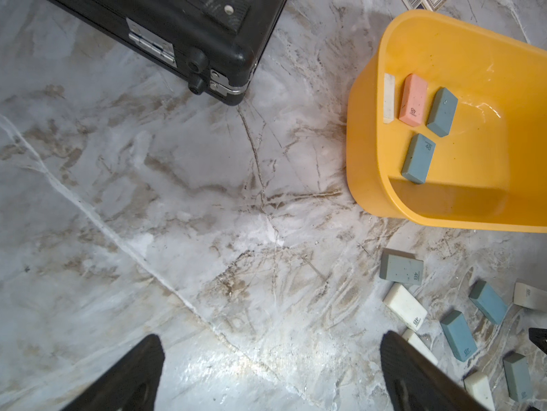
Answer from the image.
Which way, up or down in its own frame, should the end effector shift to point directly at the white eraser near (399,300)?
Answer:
Down
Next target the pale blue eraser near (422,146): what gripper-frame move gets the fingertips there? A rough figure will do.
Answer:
6 inches to the right, 1 inch up and 7 inches forward
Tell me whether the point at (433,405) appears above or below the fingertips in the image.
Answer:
Below
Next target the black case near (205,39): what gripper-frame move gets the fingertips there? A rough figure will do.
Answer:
2 inches to the left, 4 inches up and 5 inches forward
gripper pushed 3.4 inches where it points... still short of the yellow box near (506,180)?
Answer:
Yep
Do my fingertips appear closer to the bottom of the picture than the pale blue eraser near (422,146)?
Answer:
Yep
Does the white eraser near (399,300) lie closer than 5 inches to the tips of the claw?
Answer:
Nope
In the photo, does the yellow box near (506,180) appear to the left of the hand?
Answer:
Nope
